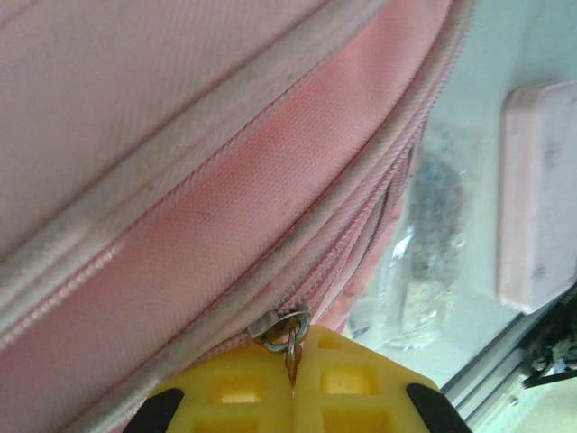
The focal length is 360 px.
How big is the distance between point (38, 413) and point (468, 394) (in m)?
0.401

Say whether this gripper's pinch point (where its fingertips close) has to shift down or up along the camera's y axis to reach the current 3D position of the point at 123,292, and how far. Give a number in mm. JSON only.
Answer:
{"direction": "up", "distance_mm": 20}

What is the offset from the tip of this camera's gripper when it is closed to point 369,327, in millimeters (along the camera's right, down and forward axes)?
(60, 50, 176)

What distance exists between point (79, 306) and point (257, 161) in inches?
1.72

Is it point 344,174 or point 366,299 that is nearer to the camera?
point 344,174

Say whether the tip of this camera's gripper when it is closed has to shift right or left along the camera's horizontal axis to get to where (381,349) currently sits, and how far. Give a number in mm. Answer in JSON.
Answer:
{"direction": "right", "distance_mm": 71}

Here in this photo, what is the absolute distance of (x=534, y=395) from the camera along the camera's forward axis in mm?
436

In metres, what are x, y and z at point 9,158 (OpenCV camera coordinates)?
(-0.051, -0.010, 0.064)

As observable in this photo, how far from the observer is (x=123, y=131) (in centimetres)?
6.5

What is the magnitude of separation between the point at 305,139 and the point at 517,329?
0.416 m

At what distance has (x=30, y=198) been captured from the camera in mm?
63

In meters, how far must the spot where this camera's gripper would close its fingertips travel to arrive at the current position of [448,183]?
0.226

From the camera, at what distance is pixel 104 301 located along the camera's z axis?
0.067 metres

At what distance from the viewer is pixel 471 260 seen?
12.24 inches

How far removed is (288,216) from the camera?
7.6cm

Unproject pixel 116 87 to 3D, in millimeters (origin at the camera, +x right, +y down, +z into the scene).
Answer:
(-33, -24, 66)

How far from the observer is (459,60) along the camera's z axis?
0.252 meters

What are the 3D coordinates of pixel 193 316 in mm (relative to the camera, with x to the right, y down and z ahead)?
(-20, 21, 74)

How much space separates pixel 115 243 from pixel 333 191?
45mm

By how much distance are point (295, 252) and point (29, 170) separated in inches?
2.08

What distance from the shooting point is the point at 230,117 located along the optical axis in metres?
0.067

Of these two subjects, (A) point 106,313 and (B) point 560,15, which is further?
(B) point 560,15

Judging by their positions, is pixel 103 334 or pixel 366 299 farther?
pixel 366 299

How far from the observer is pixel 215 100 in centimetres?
6.6
